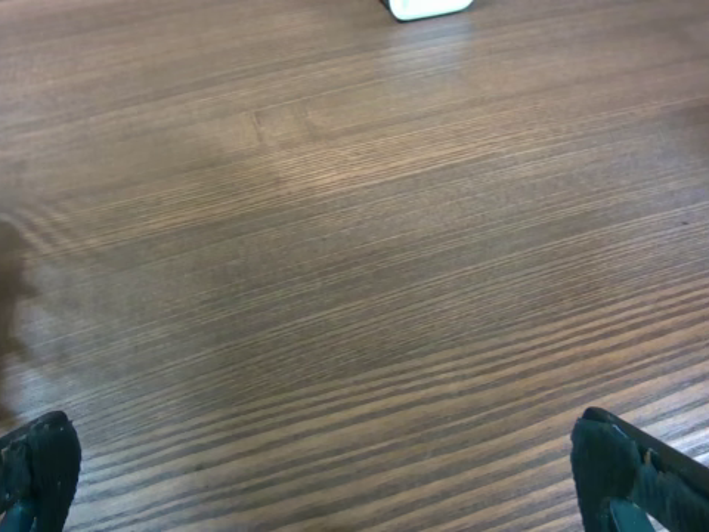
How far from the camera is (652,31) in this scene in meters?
0.433

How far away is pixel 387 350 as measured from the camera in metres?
0.237

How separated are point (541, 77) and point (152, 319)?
342mm

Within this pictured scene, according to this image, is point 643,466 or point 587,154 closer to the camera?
point 643,466

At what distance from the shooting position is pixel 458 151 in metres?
0.331

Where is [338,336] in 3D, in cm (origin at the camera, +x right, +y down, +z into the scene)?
(-0.8, 3.5, 24.2)

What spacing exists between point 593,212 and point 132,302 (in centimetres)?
27.4

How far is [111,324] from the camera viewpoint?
243 mm

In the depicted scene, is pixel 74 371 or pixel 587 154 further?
pixel 587 154

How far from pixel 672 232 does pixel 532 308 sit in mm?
109

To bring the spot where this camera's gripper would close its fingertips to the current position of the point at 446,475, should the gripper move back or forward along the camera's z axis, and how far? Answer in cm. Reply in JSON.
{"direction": "forward", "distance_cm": 10.8}

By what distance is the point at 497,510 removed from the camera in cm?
19.5

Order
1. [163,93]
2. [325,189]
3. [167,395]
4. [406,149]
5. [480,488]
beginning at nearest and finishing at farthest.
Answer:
[480,488], [167,395], [325,189], [406,149], [163,93]

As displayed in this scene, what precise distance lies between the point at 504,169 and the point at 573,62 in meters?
0.155

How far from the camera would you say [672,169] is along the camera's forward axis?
323 mm

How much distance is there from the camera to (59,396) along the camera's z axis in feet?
0.717

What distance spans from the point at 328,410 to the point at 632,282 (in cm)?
17.8

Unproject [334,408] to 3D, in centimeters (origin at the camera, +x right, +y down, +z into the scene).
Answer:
(-0.9, 6.5, 21.9)

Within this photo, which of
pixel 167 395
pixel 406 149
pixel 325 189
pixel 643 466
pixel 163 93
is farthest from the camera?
pixel 163 93

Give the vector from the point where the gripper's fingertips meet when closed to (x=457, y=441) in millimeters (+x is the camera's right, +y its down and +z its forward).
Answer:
(51, 43, 117)

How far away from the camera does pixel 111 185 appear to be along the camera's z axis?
30.6 centimetres

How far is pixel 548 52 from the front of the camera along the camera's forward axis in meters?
0.412

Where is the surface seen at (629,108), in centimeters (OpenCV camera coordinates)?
(20.4, -11.7, 36.4)

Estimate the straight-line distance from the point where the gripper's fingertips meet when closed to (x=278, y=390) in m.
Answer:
0.134

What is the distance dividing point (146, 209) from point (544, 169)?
258 mm

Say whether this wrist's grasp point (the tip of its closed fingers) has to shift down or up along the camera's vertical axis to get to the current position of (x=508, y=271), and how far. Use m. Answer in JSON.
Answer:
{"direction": "up", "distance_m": 0.031}

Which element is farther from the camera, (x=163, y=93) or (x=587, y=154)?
(x=163, y=93)
